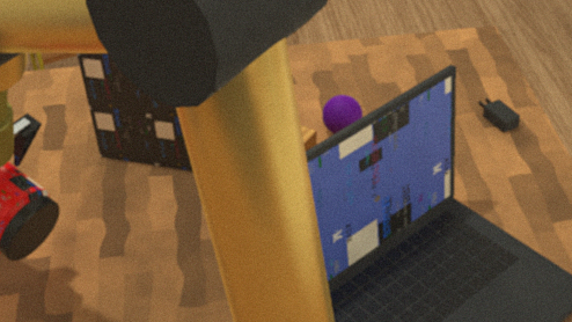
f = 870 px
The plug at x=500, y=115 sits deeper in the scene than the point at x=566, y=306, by 247 mm.
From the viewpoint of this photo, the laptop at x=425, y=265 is 1026 mm away.
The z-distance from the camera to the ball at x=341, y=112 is 1197 mm.
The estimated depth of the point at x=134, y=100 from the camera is 1129 mm.
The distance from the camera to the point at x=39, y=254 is 1078 mm.
